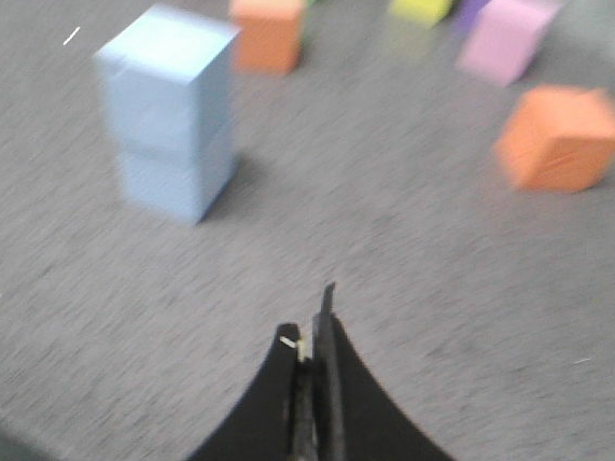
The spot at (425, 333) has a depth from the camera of 0.35m.
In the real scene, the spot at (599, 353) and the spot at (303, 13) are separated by 0.48m, point to point.
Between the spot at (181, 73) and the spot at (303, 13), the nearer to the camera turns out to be the spot at (181, 73).
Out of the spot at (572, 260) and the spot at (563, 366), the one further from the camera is the spot at (572, 260).
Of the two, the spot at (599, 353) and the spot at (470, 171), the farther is the spot at (470, 171).
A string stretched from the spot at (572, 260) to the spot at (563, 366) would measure 0.10m.
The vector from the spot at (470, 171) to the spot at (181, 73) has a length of 0.28m.
